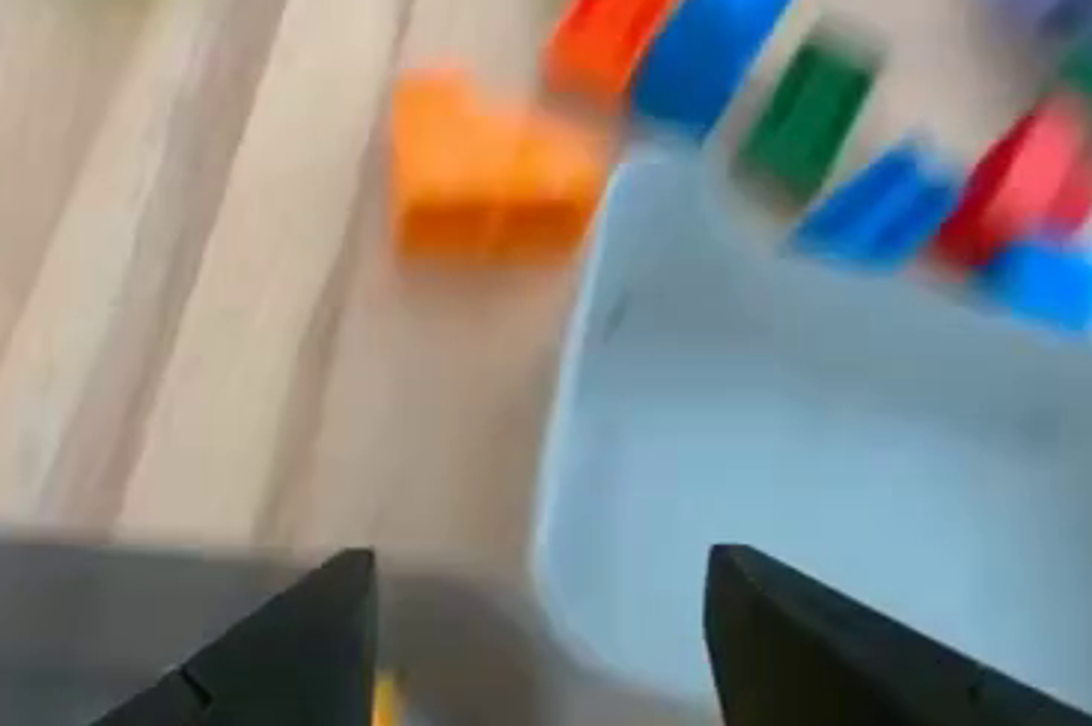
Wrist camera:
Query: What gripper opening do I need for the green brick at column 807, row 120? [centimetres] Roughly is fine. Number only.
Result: 3
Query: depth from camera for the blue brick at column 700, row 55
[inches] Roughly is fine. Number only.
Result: 13
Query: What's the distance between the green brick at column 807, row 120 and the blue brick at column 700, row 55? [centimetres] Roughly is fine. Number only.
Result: 5
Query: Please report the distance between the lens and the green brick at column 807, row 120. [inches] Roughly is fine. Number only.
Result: 13
